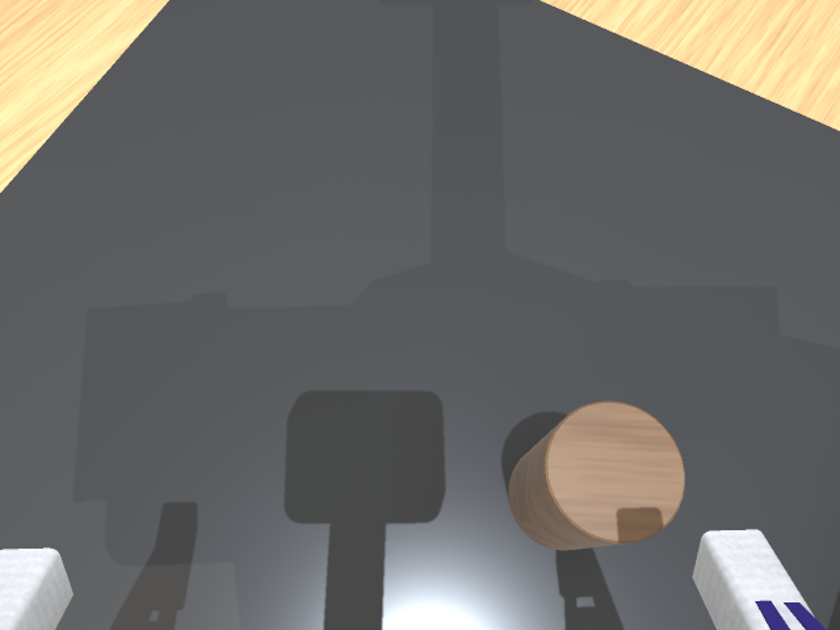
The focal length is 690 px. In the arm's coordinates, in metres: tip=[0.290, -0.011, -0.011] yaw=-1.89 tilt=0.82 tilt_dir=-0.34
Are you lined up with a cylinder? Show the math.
Cylinder: at (599, 479)
Going straight down, the gripper lands at: (390, 565)
Offset right in the picture ≈ 0.044 m
Offset up in the picture ≈ 0.016 m
Picture right, in the arm's axes = (cos(yaw), sin(yaw)) = (cos(-1.89), sin(-1.89)) = (-0.314, -0.949)
Picture up, in the arm's axes = (-sin(yaw), cos(yaw)) = (0.949, -0.314)
Move = offset right * picture right + offset up * picture up = 0.044 * (-0.314, -0.949) + 0.016 * (0.949, -0.314) = (0.001, -0.047) m
New position = tip + move = (0.290, -0.011) + (0.001, -0.047) = (0.291, -0.058) m
Distance to move = sqrt(0.001^2 + (-0.047)^2) = 0.047 m
Lined up (within 0.02 m)? 0.047 >= 0.02, so no
